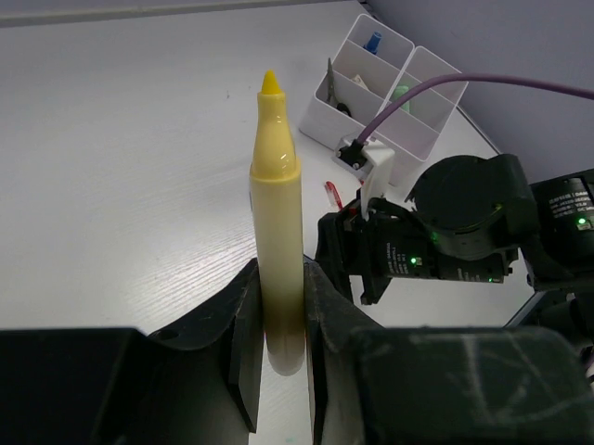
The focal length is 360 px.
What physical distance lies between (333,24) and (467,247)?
0.660 m

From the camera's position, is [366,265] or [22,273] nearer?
[366,265]

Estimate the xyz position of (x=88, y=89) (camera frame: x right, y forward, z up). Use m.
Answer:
(-0.276, 0.470, 0.181)

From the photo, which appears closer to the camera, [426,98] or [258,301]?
[258,301]

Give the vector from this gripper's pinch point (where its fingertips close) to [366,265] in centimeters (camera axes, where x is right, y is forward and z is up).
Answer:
(6.5, 17.2, -1.7)

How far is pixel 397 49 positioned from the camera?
54.7 centimetres

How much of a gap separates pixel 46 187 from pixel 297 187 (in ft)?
1.328

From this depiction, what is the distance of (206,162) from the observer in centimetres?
47.7

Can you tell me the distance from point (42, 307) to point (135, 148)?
0.693 ft

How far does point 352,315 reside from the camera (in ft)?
0.287

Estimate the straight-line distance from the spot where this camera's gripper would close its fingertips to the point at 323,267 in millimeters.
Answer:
186

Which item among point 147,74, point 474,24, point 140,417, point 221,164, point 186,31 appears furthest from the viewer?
point 474,24

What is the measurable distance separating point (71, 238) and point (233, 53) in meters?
0.394

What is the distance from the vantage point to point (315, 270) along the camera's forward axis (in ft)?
0.421

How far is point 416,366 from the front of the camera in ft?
0.104

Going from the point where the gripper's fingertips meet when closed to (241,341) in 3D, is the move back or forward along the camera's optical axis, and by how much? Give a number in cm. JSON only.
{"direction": "back", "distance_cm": 8.1}

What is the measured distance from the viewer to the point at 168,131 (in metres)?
0.481

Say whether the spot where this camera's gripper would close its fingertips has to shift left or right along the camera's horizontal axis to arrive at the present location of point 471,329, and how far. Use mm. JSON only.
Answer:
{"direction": "right", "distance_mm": 22}

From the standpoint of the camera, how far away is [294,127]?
0.562 metres

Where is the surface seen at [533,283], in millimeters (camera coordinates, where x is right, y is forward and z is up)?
(175, 269, -41)

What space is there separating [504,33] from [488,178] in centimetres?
62.2

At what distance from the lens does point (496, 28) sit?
686 millimetres

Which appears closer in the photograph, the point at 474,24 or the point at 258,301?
the point at 258,301

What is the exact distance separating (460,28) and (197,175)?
0.635m

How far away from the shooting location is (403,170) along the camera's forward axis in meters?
0.541

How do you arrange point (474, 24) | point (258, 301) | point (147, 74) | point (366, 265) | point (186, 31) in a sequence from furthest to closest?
point (474, 24), point (186, 31), point (147, 74), point (366, 265), point (258, 301)

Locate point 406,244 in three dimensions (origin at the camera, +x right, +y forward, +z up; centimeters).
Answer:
(9.2, 31.0, -1.4)
